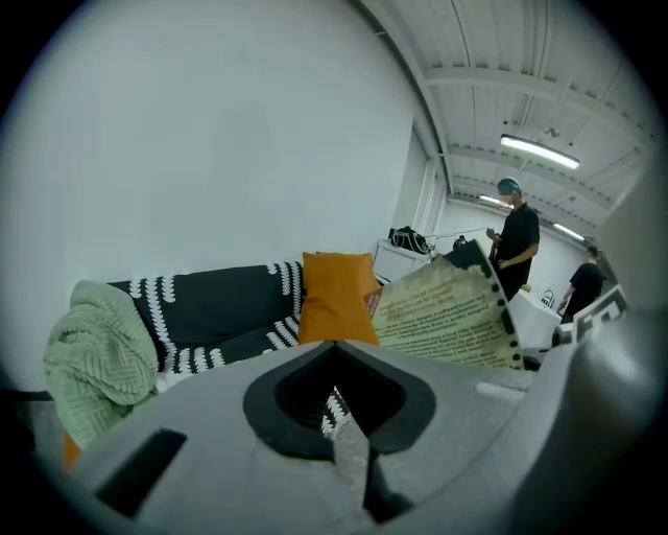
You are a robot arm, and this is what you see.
### What's the distance to the surface at (444, 300) from the camera position, in cm? Reply in plain English.
15.2 centimetres.

### How far is the surface at (372, 302) away from the surface at (365, 165), in cm? Reply in plain English.
121.5 centimetres

### Camera distance of the surface at (372, 302), in cm? Reply in plain English.
Around 22.2 centimetres.

### What depth would a depth sensor at the camera report for the surface at (382, 362), in cm? Reply in plain English.
The surface at (382, 362) sits about 7.6 centimetres away.

### please estimate depth for the surface at (385, 344)
Report lengths in cm. Reply in plain English.
I'd say 20.4 centimetres.

